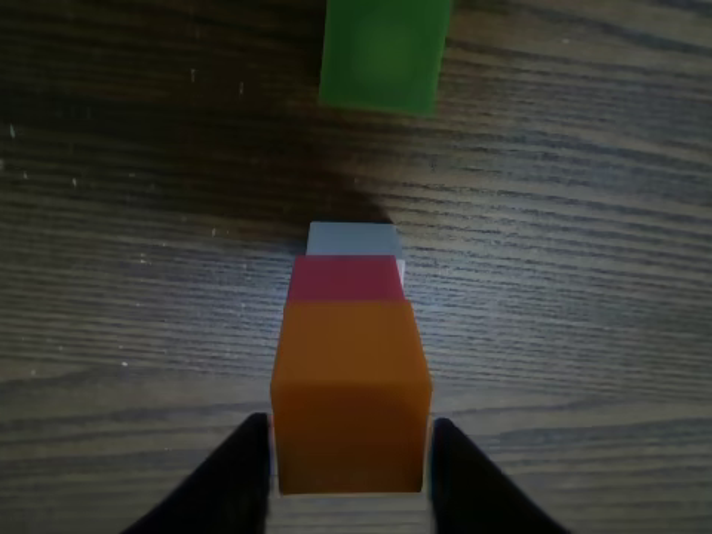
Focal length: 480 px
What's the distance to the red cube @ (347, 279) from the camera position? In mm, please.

109

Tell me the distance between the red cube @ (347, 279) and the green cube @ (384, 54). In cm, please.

4.9

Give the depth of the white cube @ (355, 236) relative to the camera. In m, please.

0.138

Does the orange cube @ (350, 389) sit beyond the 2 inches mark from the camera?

Yes

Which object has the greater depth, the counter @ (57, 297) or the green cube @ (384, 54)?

counter

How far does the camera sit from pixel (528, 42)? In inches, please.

5.0

